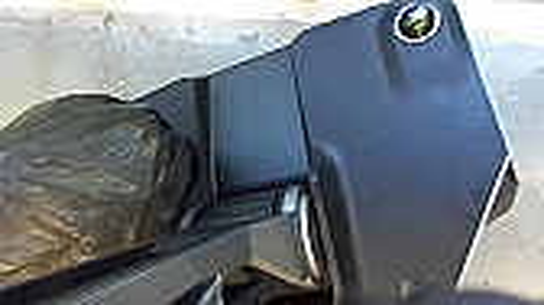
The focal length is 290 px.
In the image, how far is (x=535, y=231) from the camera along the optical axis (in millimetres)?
556

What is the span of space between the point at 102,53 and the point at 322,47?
34.75 inches

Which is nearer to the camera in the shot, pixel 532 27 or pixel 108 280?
pixel 108 280

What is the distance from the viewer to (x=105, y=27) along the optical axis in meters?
1.00

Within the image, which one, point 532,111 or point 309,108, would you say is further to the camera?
point 532,111

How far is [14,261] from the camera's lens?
29.3 cm

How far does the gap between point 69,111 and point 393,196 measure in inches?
16.63

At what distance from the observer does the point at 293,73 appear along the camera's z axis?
51.8 cm

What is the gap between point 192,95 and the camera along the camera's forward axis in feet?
1.80

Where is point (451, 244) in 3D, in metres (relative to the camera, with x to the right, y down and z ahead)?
(0.221, 0.113, 0.356)

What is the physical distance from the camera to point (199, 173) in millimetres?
513

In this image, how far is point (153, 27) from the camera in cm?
92.9

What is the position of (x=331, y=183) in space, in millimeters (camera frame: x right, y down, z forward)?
(85, 43, 410)

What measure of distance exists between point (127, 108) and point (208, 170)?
183 mm

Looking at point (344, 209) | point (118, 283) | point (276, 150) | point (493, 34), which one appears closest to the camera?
point (118, 283)

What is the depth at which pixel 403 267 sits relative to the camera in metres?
0.37

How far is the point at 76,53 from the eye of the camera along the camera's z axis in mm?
1055

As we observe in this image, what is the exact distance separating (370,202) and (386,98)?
14.6 cm

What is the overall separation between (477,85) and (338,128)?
0.595ft

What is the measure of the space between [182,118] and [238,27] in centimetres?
40.8

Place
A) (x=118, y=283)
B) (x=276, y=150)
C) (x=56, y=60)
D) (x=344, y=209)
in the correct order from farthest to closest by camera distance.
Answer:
(x=56, y=60) → (x=276, y=150) → (x=344, y=209) → (x=118, y=283)

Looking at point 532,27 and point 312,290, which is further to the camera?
point 532,27

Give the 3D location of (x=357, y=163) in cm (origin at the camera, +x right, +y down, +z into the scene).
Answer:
(12.1, 1.6, 40.6)
